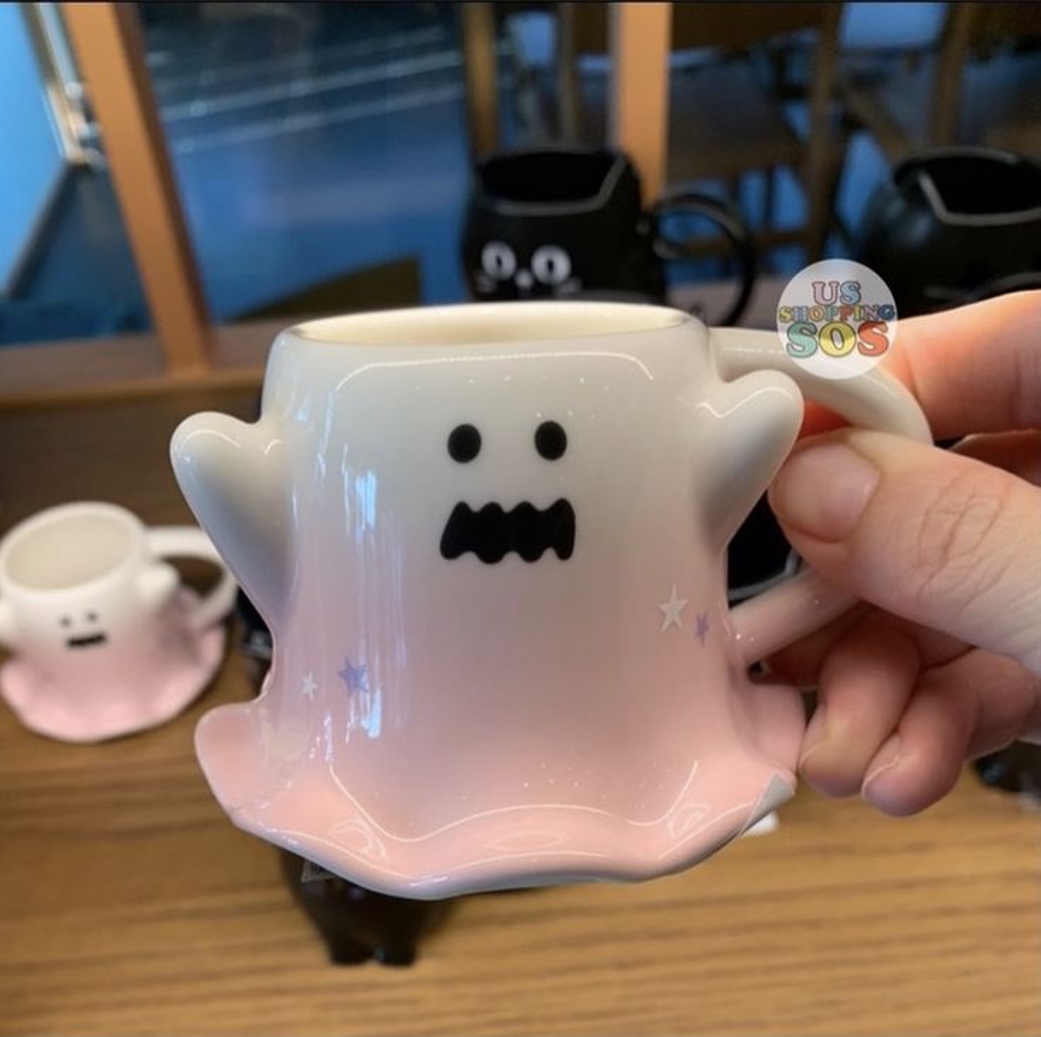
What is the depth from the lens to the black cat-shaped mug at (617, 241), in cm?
57.1
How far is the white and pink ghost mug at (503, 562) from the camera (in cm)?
24.5
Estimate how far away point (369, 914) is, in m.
0.419
